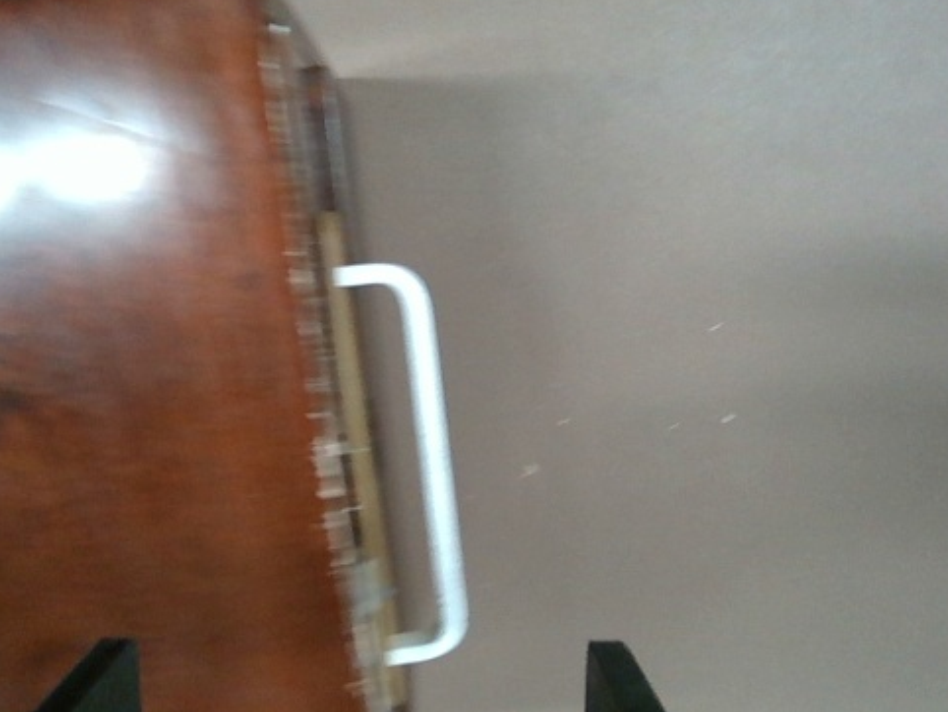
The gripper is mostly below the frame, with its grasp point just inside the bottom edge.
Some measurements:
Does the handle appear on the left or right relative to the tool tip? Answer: right
